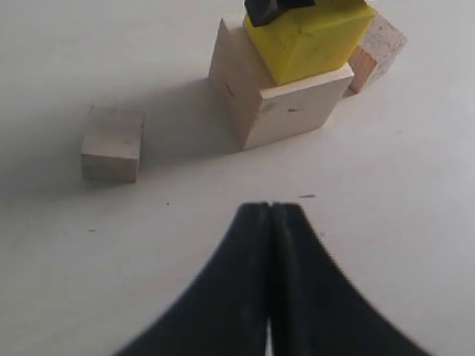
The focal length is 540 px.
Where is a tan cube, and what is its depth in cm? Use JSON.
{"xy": [267, 112], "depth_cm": 40.0}
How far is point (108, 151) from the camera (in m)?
0.37
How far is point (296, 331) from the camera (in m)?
0.07
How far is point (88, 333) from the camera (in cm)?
34.6
